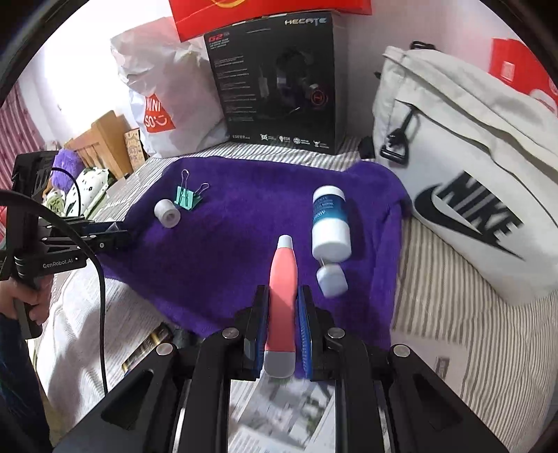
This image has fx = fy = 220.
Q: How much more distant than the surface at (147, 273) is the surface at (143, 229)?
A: 4.2 cm.
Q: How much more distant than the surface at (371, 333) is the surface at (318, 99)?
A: 12.4 cm.
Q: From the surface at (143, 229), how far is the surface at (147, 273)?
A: 7.8 cm.
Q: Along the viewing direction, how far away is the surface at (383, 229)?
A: 20.0 cm.
